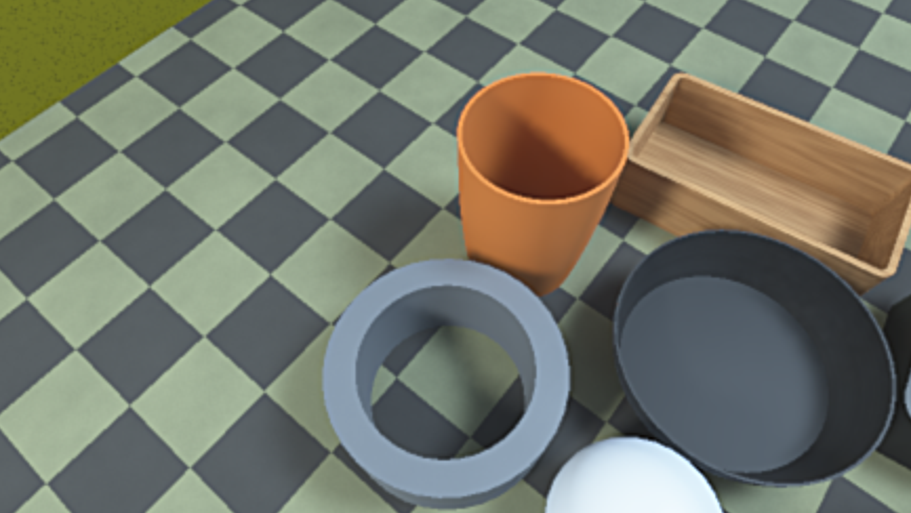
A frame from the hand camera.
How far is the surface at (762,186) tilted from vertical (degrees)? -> 90 deg.
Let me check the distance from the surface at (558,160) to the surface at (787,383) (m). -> 0.157 m.
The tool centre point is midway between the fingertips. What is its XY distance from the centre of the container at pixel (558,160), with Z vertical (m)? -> 0.167 m.
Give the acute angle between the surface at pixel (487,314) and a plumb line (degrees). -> 0 deg.
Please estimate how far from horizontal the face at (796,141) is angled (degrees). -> 90 deg.
